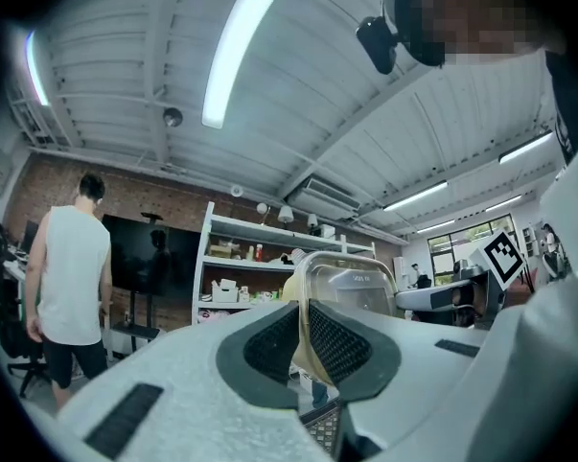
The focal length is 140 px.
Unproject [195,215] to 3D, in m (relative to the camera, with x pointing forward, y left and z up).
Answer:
(1.830, 1.304, 0.215)

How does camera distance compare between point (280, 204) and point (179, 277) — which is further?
point (280, 204)

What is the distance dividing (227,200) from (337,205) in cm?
186.5

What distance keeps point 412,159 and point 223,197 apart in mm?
2915

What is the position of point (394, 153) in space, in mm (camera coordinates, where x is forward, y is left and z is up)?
(1566, -1443, 1076)

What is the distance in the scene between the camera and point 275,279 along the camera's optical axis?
2120 mm

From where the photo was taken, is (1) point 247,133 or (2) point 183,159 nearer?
(1) point 247,133

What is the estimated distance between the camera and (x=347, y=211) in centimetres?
265.2

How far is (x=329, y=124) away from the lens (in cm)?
134.6

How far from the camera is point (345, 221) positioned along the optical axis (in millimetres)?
3225

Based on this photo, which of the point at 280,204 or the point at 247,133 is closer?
the point at 247,133

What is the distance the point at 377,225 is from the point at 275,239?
361.4cm

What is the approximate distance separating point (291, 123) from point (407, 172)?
6.483 ft

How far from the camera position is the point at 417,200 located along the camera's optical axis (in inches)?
101.28

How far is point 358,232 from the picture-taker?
3616 millimetres

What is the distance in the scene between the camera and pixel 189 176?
5.755ft

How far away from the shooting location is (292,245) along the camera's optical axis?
2432 mm
